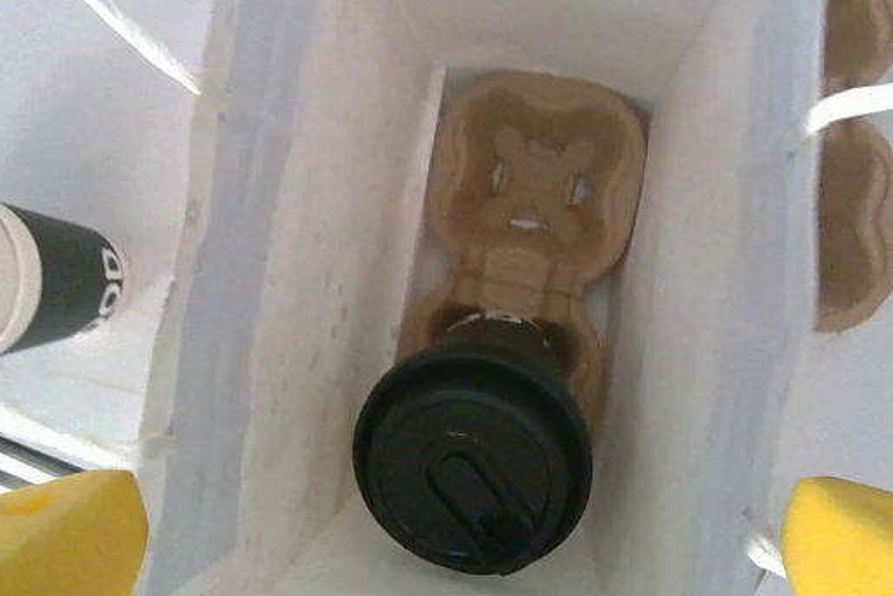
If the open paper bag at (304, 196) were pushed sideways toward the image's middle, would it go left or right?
Right
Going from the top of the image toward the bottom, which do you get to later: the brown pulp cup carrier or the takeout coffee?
The takeout coffee
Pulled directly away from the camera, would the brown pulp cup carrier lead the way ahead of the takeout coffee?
Yes
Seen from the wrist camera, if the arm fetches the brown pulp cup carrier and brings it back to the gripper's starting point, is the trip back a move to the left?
Yes
